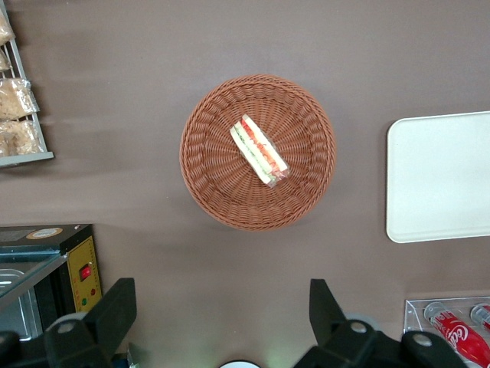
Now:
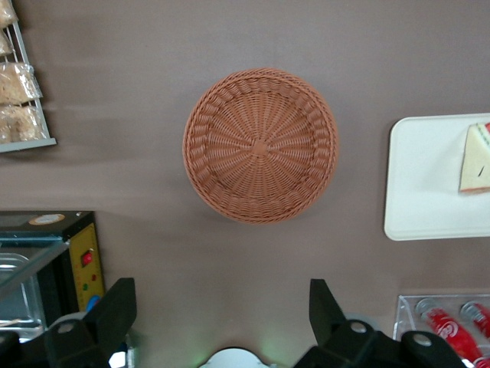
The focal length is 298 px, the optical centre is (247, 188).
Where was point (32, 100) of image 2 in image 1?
[29, 115]
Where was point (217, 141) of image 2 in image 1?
[214, 149]
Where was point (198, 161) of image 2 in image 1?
[196, 169]
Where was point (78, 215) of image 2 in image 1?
[76, 228]
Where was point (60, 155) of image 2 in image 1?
[58, 168]
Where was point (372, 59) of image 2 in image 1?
[365, 62]
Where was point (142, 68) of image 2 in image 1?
[137, 79]
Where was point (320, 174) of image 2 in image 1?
[319, 178]
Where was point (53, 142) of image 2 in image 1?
[51, 155]
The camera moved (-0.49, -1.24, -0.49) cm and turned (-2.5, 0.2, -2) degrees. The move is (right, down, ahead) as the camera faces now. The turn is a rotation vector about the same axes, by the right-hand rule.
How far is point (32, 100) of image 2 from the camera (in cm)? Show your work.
Match in image 1: (29, 115)
Lens distortion: small
Corrected for the turn = (29, 115) rotated by (2.5, -0.2, 2) degrees = (28, 93)
Parallax in y = 93 - 100 = -7 px, too small to triangulate
Depth ≈ 58.5 cm
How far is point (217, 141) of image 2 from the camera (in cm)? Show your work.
Match in image 1: (214, 149)
Lens distortion: small
Corrected for the turn = (214, 149) rotated by (2.5, -0.2, 2) degrees = (214, 135)
Parallax in y = 135 - 141 = -6 px, too small to triangulate
Depth ≈ 59.9 cm
